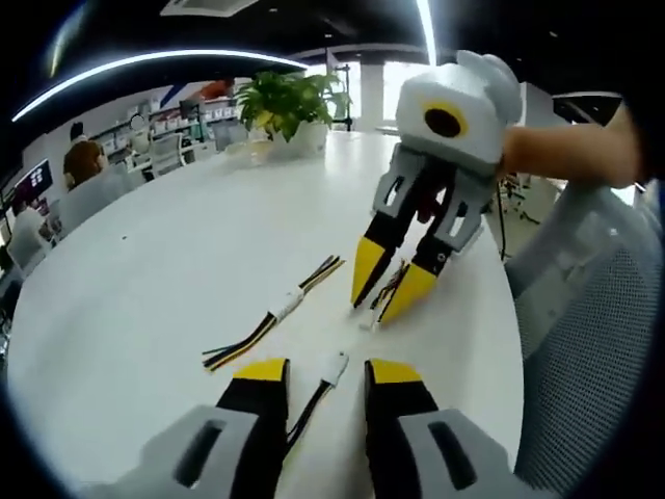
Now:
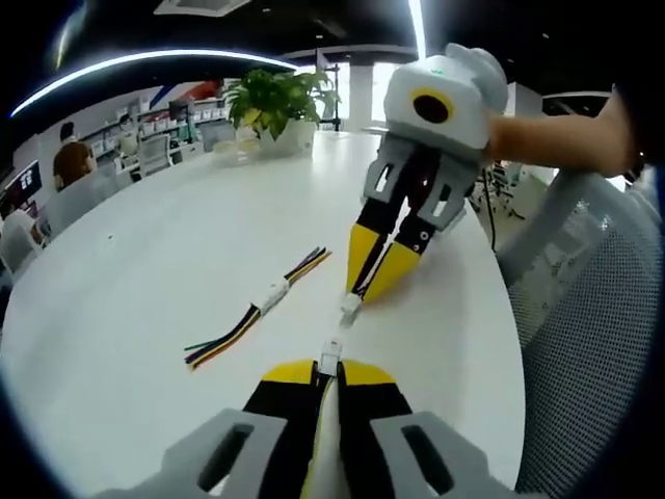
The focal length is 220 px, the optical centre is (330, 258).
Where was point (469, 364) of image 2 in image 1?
[472, 373]
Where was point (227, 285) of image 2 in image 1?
[242, 292]
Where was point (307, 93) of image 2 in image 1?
[318, 95]
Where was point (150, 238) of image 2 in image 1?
[164, 241]
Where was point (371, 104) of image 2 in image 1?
[383, 103]
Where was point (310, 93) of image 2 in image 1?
[321, 95]
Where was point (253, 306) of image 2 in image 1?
[269, 313]
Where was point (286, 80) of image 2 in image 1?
[297, 82]
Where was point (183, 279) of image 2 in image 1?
[199, 284]
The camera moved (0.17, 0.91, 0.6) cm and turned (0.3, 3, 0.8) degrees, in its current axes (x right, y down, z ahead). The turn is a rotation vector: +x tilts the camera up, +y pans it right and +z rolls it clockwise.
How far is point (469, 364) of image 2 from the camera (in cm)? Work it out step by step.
Same point in image 1: (472, 373)
Lens distortion: too large to triangulate
Estimated depth ≈ 11.6 cm
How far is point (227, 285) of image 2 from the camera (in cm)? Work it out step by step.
Same point in image 1: (242, 292)
Lens distortion: too large to triangulate
Estimated depth ≈ 17.7 cm
